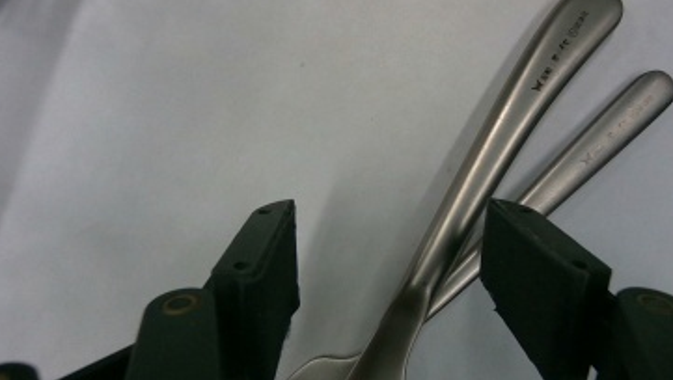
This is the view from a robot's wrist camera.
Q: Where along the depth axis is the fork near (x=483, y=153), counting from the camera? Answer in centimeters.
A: 12.2 centimeters
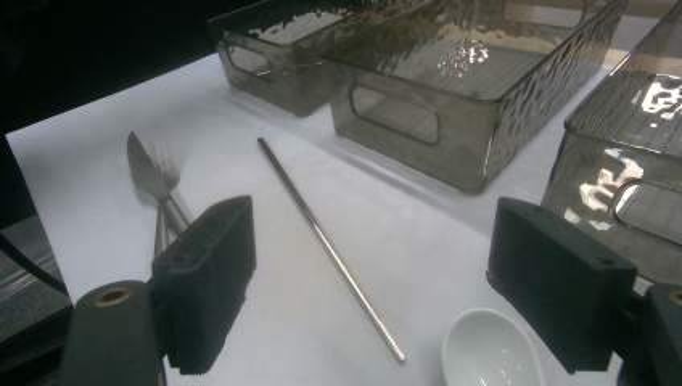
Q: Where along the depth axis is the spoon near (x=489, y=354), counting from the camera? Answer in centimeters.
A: 16.2 centimeters
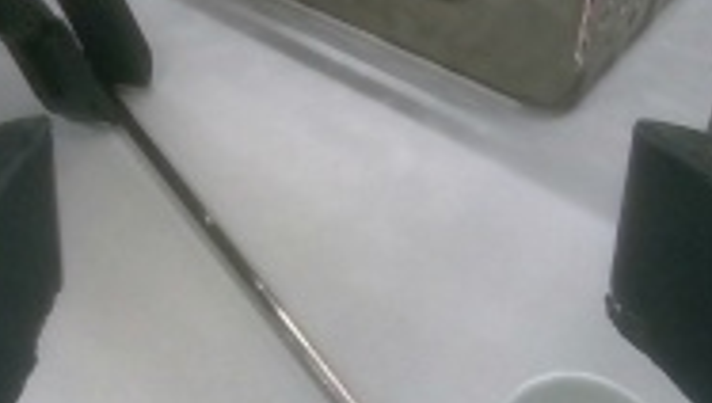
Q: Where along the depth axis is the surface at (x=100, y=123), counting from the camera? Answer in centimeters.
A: 27.4 centimeters
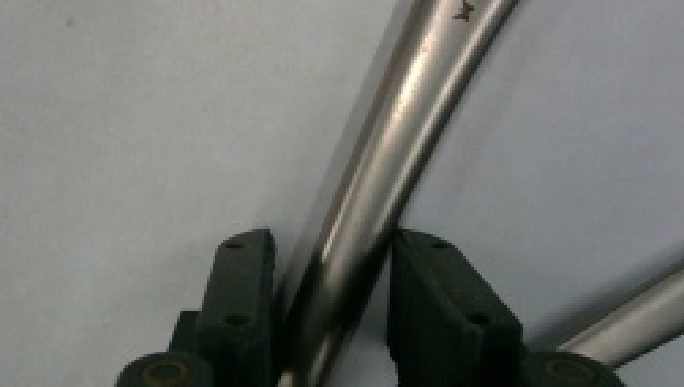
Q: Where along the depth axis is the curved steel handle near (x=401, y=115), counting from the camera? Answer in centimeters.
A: 10.3 centimeters
